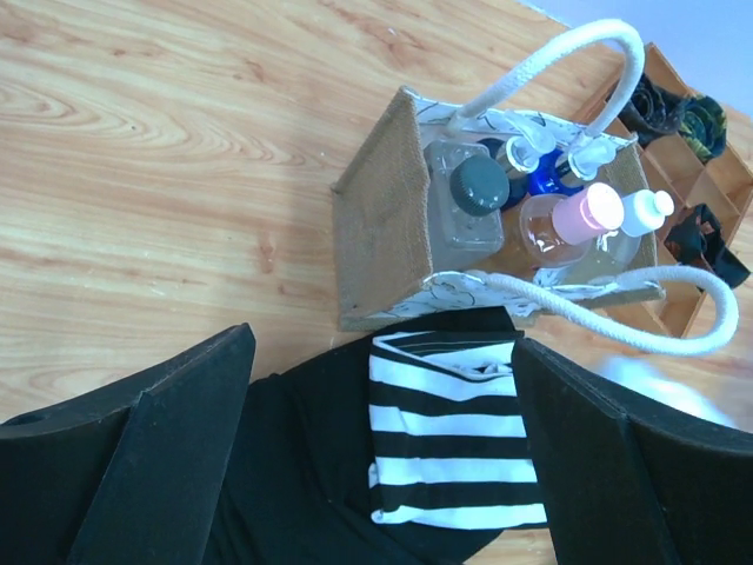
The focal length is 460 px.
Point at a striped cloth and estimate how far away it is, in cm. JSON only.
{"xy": [453, 465], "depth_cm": 37.8}
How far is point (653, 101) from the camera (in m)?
0.572
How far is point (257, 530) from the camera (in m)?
0.313
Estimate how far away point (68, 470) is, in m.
0.064
